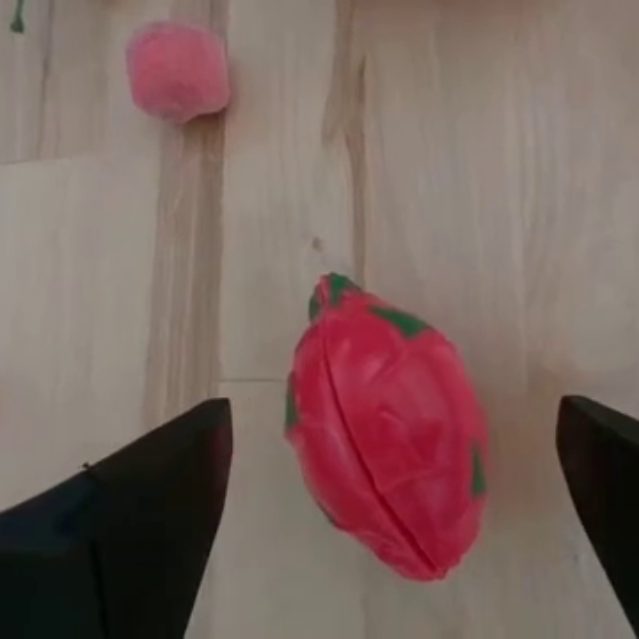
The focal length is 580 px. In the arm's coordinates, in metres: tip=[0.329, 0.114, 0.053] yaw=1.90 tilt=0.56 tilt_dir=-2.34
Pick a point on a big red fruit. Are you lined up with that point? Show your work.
Big red fruit: pixel (389, 437)
Spot straight below the gripper: (406, 417)
Gap right in the picture ≈ -0.004 m
Gap up in the picture ≈ -0.004 m
Picture right, in the arm's axes = (cos(yaw), sin(yaw)) = (cos(1.90), sin(1.90)) = (-0.323, 0.946)
Picture up, in the arm's axes = (-sin(yaw), cos(yaw)) = (-0.946, -0.323)
Move = gap right × picture right + gap up × picture up = -0.004 × (-0.323, 0.946) + (-0.004) × (-0.946, -0.323) = (0.005, -0.002) m
Goal = tip + move = (0.329, 0.114) + (0.005, -0.002) = (0.334, 0.112) m
Distance to move = √(0.005² + (-0.002)²) = 0.005 m
Lined up (within 0.02 m)? 0.005 < 0.02, so yes
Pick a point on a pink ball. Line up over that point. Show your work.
Pink ball: pixel (176, 52)
Spot straight below the gripper: (406, 417)
Gap right in the picture ≈ -0.072 m
Gap up in the picture ≈ 0.108 m
Picture right, in the arm's axes = (cos(yaw), sin(yaw)) = (cos(1.90), sin(1.90)) = (-0.323, 0.946)
Picture up, in the arm's axes = (-sin(yaw), cos(yaw)) = (-0.946, -0.323)
Move = gap right × picture right + gap up × picture up = -0.072 × (-0.323, 0.946) + 0.108 × (-0.946, -0.323) = (-0.079, -0.103) m
Goal = tip + move = (0.329, 0.114) + (-0.079, -0.103) = (0.250, 0.011) m
Distance to move = √((-0.079)² + (-0.103)²) = 0.130 m
Lined up before the move (within 0.02 m)? 0.130 ≥ 0.02, so no
